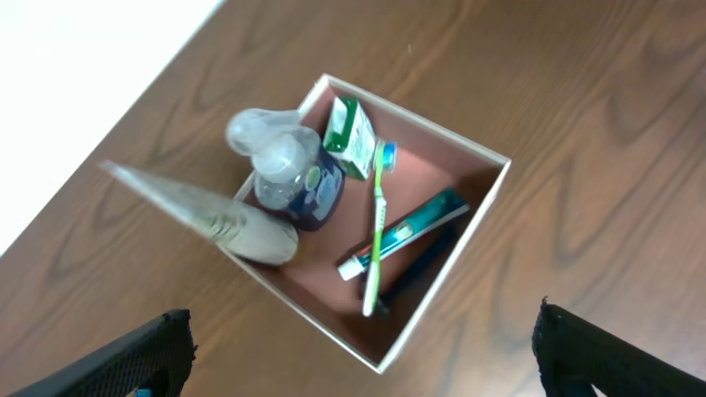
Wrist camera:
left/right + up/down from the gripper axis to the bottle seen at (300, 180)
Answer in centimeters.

Move 4.8 centimeters to the left and 5.0 centimeters down.

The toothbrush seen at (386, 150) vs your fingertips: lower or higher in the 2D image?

The toothbrush seen at (386, 150) is higher in the 2D image.

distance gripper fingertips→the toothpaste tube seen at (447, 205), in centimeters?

Distance is 29.0 centimeters.

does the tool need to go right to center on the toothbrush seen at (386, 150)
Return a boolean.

True

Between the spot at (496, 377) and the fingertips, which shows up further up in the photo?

The fingertips are further up in the photo.

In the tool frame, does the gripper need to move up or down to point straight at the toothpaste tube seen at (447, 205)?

The gripper should go down.

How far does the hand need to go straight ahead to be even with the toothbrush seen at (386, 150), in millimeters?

304 millimeters.

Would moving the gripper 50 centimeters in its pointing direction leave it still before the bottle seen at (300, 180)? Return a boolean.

False

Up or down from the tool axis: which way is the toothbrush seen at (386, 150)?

Move the gripper down.

